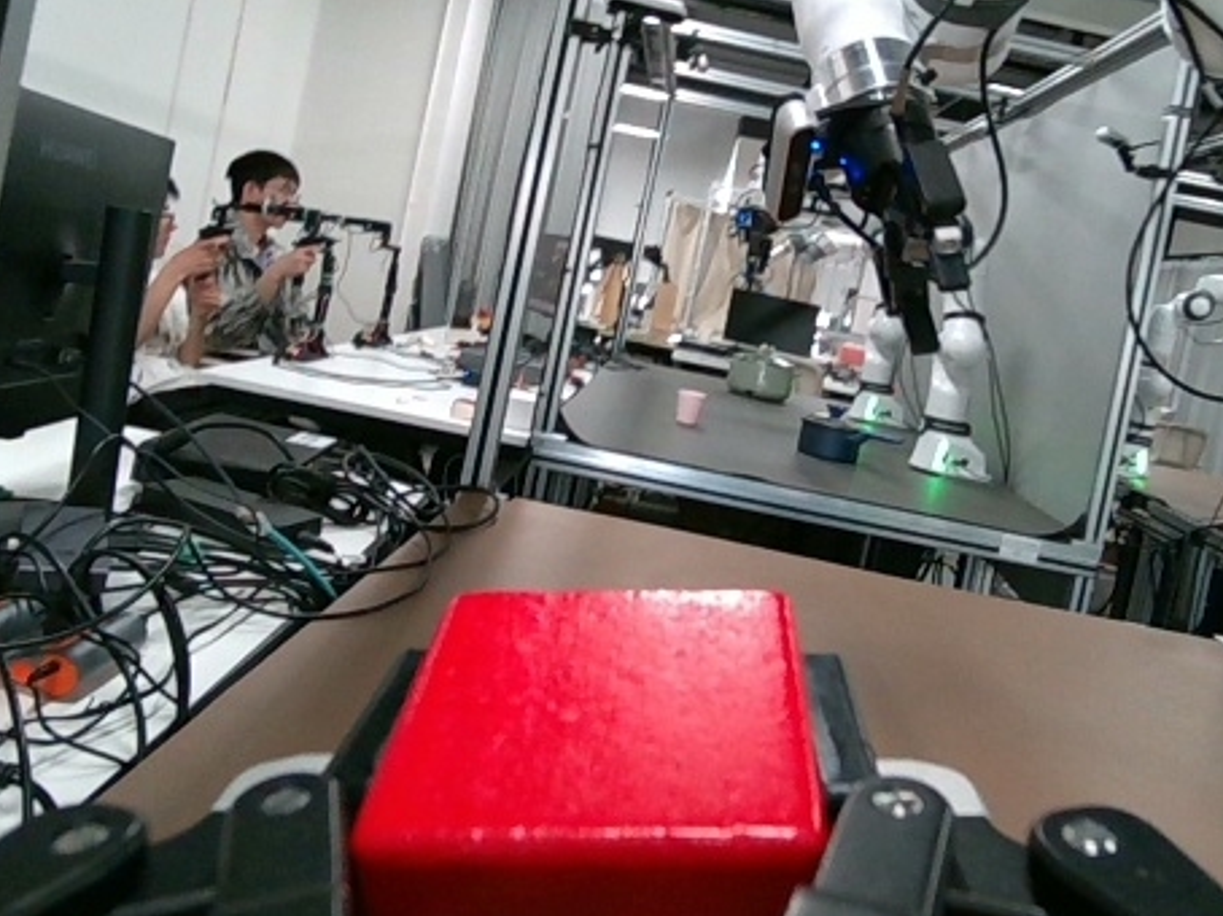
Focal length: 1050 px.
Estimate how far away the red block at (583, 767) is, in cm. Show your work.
True span ~ 4.8 cm
Opposite edges: (378, 767), (814, 767)
Span in pixels = 814 - 378 = 436 px
Depth = focal length * true span / span in pixels = 1050 * 4.8 / 436 = 11.6 cm
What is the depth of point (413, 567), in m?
1.15
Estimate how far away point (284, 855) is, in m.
0.10
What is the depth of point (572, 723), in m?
0.12
